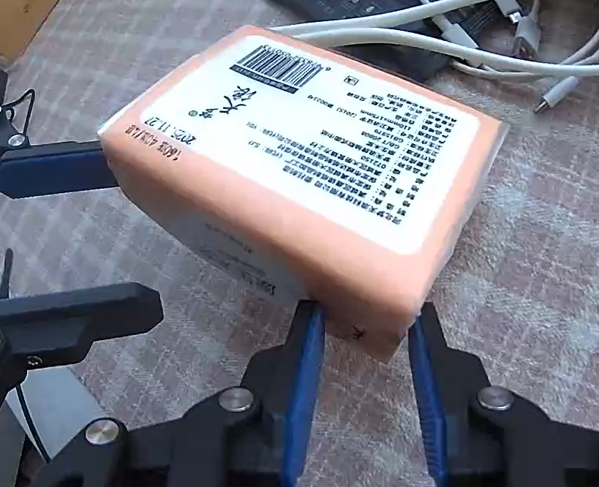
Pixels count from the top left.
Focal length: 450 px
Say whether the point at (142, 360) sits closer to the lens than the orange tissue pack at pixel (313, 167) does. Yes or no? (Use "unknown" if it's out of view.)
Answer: No
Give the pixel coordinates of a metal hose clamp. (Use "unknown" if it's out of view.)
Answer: unknown
